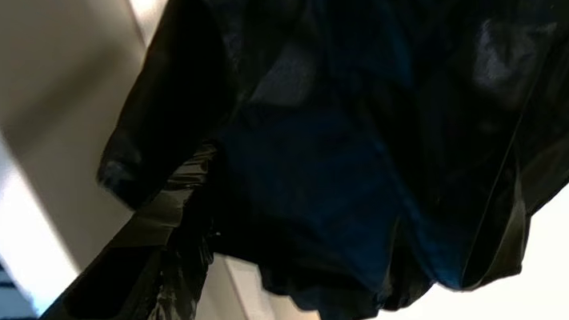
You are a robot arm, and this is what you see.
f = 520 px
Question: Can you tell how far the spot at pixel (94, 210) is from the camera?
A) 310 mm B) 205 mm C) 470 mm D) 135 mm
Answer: D

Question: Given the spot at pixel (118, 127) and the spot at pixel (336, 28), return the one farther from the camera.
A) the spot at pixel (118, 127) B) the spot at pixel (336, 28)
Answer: A

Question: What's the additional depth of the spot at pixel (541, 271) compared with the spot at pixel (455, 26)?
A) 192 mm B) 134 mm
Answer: B

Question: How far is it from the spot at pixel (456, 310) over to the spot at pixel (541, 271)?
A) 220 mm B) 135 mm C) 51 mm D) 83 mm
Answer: C

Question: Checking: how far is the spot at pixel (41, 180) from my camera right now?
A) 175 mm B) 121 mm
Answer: B

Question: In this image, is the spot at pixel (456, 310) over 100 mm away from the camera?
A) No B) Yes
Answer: B

